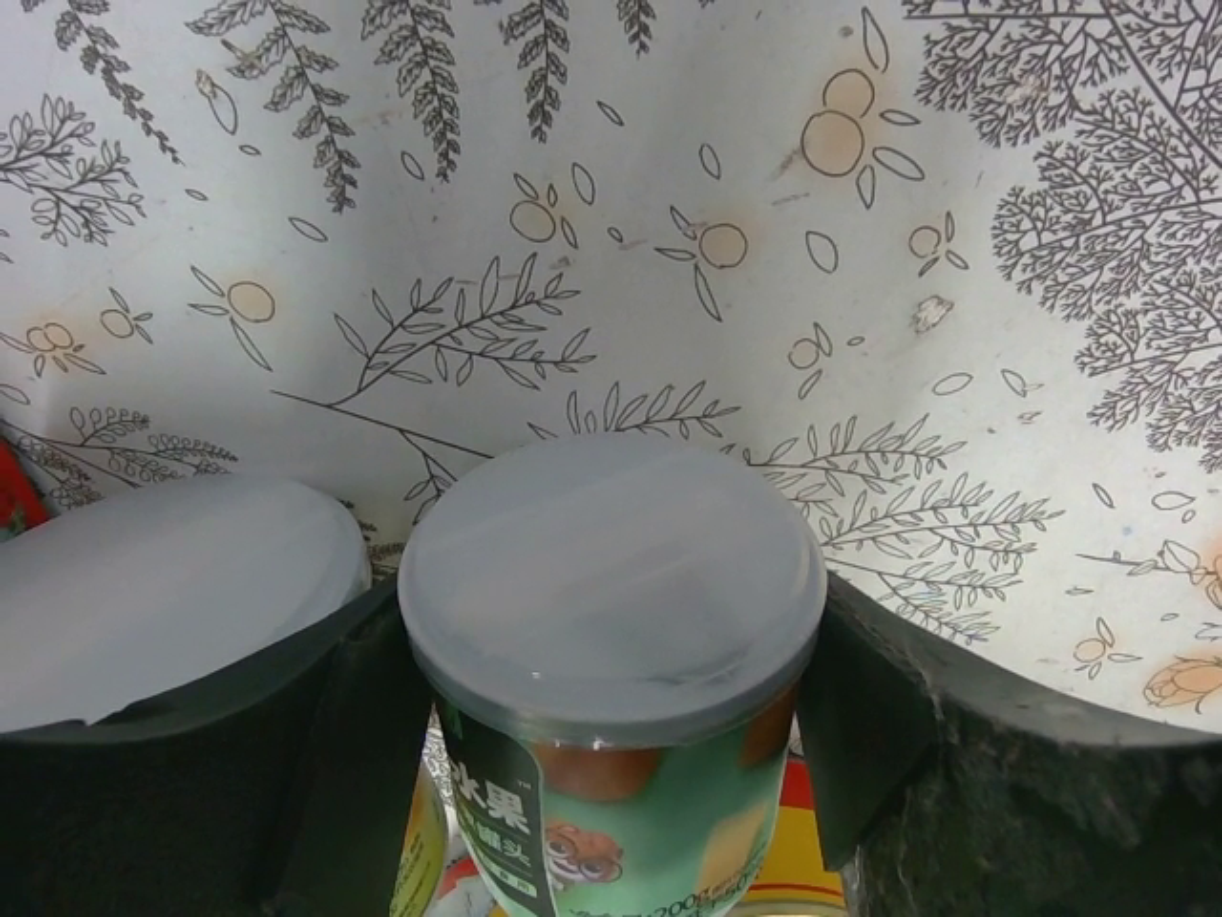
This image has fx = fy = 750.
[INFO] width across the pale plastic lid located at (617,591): 61 millimeters
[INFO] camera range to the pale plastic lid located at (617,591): 104 millimeters
